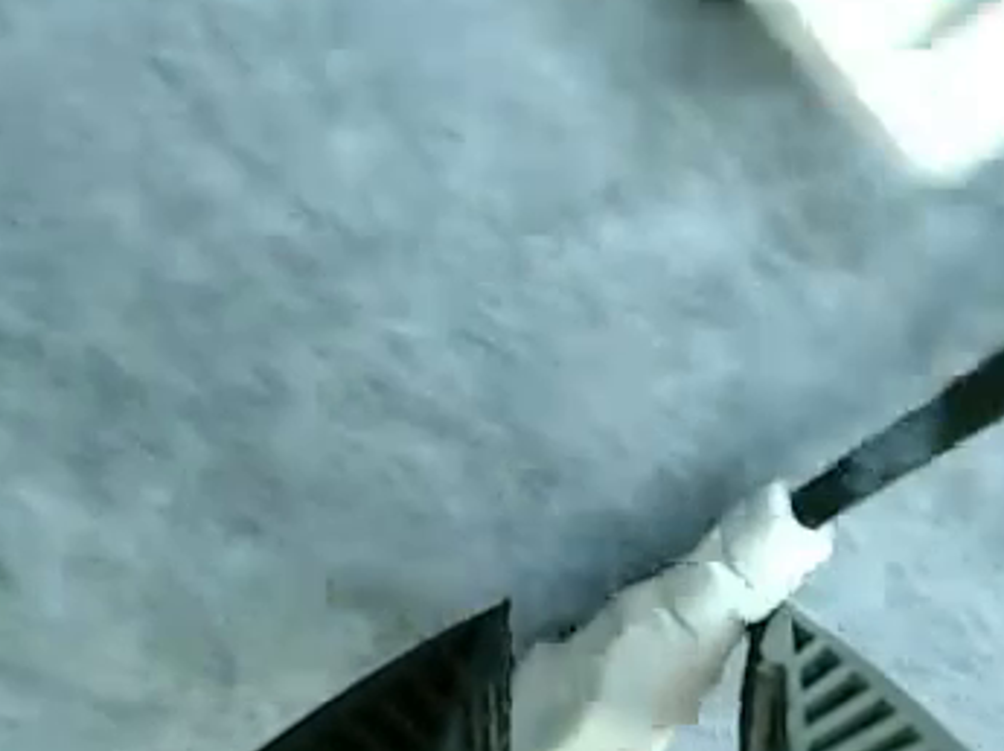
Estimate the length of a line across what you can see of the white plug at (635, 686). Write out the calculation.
Real span ≈ 1.5 cm
Edge pixels: (564, 635), (687, 724)
Span in pixels = √((687 − 564)² + (724 − 635)²) = 152 px
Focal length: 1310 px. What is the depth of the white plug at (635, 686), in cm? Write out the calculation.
Depth = focal length × real span ÷ span in pixels = 1310 × 1.5 ÷ 152 = 12.9 cm
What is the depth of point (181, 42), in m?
0.104
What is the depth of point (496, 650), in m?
0.127
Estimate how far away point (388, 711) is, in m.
0.114
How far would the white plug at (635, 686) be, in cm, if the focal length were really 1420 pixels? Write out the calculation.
Depth = focal length × real span ÷ span in pixels = 1420 × 1.5 ÷ 152 = 14.0 cm
